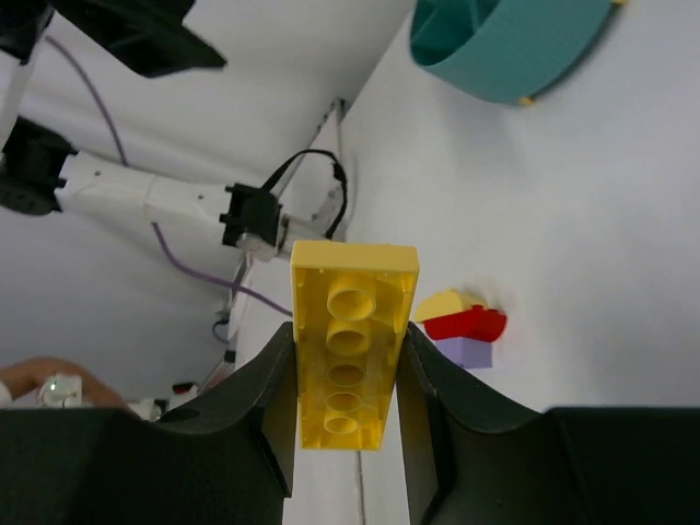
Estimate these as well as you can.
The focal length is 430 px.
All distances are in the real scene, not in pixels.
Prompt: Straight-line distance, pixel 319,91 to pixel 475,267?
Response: Around 59.4 centimetres, point to point.

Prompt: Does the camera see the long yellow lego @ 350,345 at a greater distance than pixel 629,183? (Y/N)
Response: N

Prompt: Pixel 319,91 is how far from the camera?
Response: It's roughly 82.6 centimetres from the lens.

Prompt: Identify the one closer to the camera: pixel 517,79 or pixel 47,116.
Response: That would be pixel 517,79.

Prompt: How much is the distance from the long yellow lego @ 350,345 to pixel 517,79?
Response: It comes to 28.7 centimetres.

